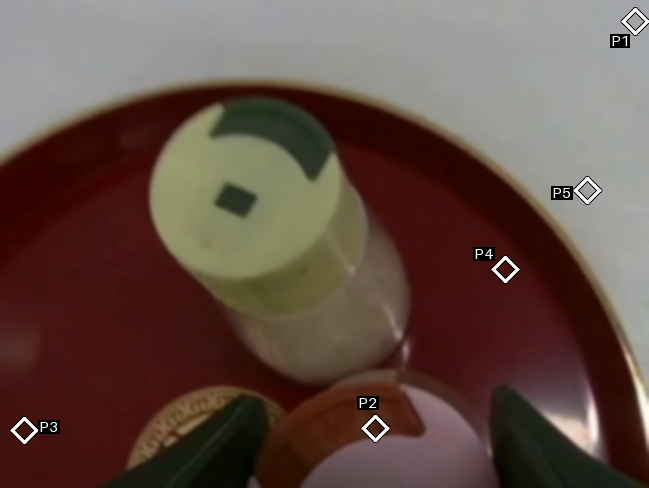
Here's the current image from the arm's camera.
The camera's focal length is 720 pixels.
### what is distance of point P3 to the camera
about 28.3 cm

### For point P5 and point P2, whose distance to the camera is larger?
point P5

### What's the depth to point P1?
about 29.6 cm

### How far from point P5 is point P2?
about 19.1 cm

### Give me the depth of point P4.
about 26.6 cm

